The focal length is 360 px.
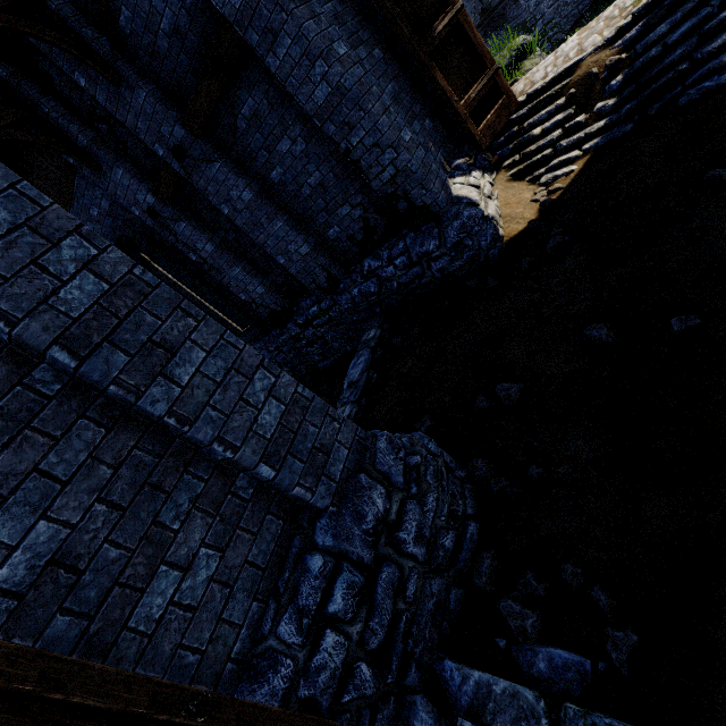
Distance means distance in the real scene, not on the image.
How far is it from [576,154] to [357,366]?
5.44 meters

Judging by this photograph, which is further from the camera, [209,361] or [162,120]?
[162,120]

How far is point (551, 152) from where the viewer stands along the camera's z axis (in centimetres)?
676

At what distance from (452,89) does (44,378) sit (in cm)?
772

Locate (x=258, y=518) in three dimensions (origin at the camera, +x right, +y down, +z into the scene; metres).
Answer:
(-0.84, 1.25, 2.91)

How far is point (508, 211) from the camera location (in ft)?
21.9

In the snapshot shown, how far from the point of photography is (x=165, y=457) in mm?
2600

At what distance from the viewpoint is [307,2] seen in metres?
5.03

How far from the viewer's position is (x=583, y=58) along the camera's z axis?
671cm

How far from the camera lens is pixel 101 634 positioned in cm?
213

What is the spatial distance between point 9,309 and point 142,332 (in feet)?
2.14

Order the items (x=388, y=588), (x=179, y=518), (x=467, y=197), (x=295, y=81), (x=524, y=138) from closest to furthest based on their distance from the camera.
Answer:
1. (x=179, y=518)
2. (x=388, y=588)
3. (x=295, y=81)
4. (x=467, y=197)
5. (x=524, y=138)

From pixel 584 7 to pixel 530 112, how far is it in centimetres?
2792

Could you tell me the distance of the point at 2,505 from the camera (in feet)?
6.61

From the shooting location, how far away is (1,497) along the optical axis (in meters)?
2.02

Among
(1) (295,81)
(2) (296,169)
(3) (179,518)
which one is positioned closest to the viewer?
(3) (179,518)

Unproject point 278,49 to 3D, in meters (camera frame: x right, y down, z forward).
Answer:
(-1.19, -4.44, 5.13)

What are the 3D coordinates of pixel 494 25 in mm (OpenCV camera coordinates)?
(9503, -24477, 26328)

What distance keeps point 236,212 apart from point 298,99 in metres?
2.77

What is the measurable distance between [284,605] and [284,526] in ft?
1.80

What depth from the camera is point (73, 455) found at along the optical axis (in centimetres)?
227

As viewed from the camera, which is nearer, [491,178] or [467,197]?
[467,197]
